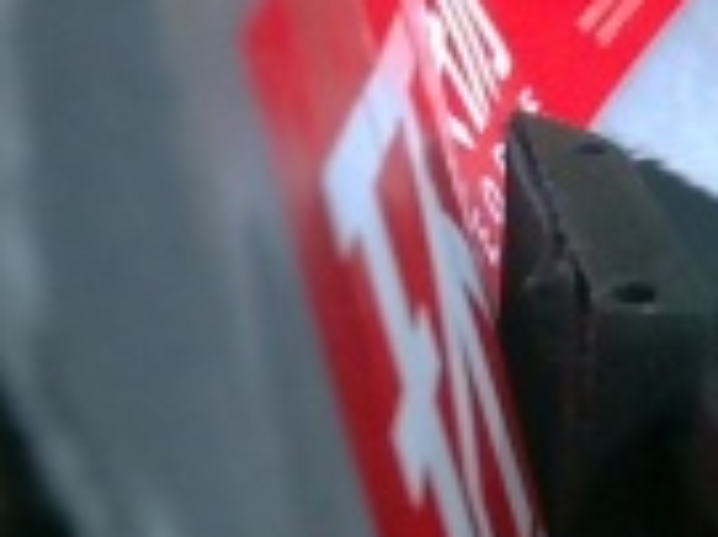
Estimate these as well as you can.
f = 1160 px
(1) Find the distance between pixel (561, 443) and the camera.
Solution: 8.1 cm
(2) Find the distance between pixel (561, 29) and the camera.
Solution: 17.8 cm
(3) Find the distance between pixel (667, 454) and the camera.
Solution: 7.7 cm
